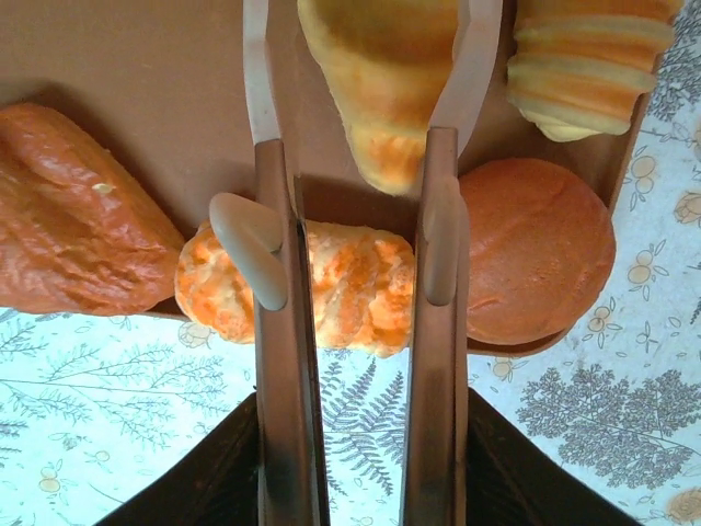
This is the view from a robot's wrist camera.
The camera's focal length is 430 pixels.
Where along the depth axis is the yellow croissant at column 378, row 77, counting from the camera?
approximately 15.4 cm
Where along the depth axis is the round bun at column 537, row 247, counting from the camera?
approximately 18.2 cm
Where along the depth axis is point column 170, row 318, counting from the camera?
approximately 22.4 cm
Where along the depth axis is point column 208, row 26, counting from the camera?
approximately 19.5 cm
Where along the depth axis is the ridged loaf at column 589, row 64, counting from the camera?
approximately 17.0 cm
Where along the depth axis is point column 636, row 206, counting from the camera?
approximately 23.0 cm
